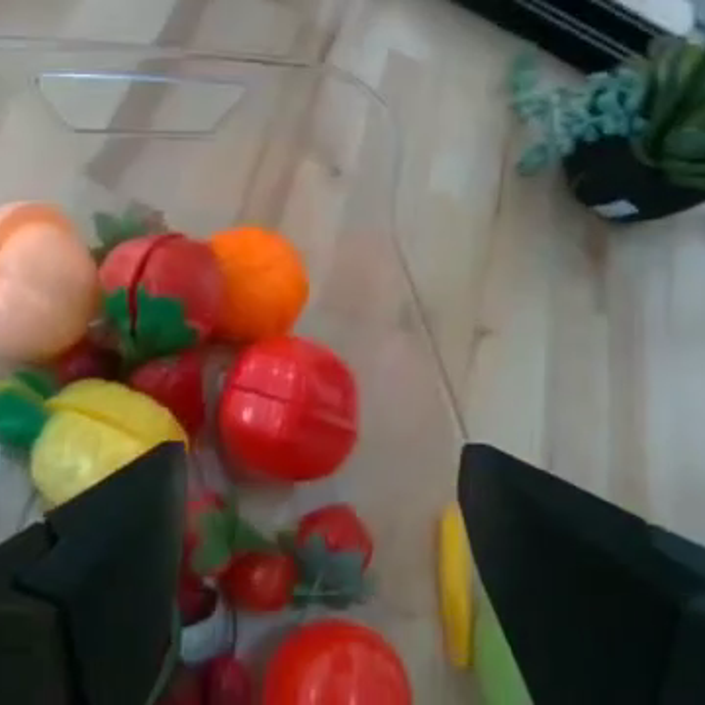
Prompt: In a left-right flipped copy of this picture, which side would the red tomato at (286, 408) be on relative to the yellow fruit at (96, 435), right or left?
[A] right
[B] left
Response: [B]

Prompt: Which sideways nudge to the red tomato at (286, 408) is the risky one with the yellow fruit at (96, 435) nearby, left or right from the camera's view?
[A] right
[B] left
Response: [B]

